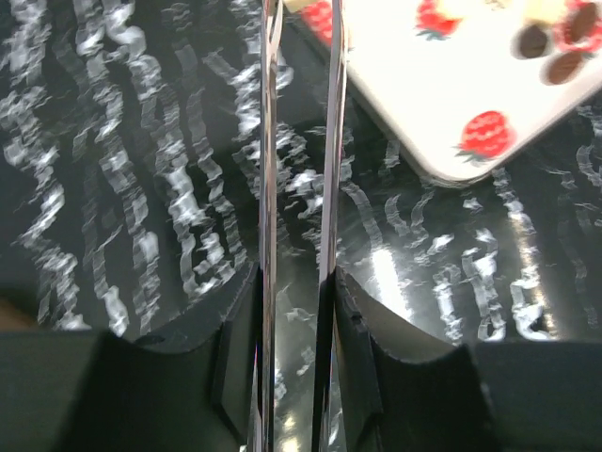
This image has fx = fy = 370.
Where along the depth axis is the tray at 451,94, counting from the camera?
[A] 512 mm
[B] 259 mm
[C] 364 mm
[C]
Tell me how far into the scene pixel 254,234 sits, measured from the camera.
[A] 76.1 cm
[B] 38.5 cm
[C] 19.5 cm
[B]
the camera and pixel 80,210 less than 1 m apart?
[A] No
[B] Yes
[B]
